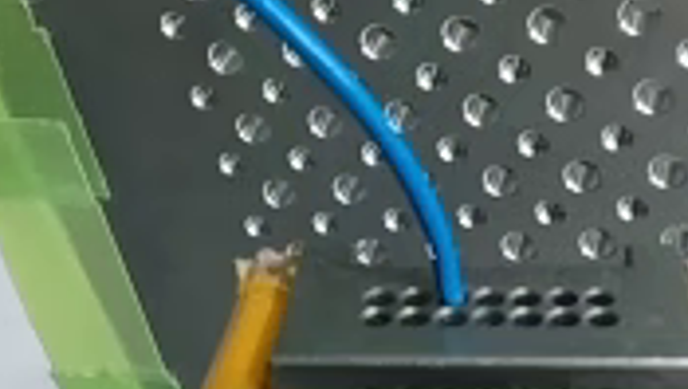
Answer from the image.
From the camera, how far is the grey connector at (493,343)?
111 millimeters
Point (17,166) and point (548,379): which of them is farther from the lens?
point (17,166)
How far does the camera sit from point (497,237)?
292 millimeters
Check which of point (548,72) and point (178,100) is farther from the camera.
point (178,100)
Does point (595,194) sit beyond the 100 millimeters mark from the camera? True or false?
true
How far off is point (461,96) from whoever took this picture?
271 millimeters
